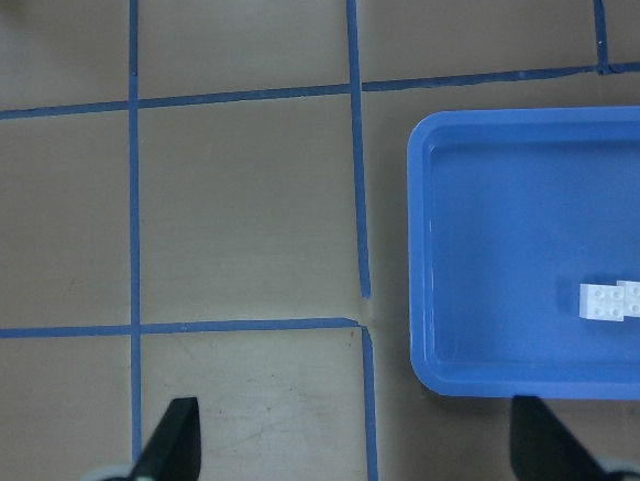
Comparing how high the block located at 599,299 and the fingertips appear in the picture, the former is higher.
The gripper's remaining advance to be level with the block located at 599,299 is 303 mm.
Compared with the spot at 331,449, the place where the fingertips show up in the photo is higher.
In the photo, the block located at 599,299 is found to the right of the gripper.
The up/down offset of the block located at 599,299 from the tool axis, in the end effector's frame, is 50 mm down.
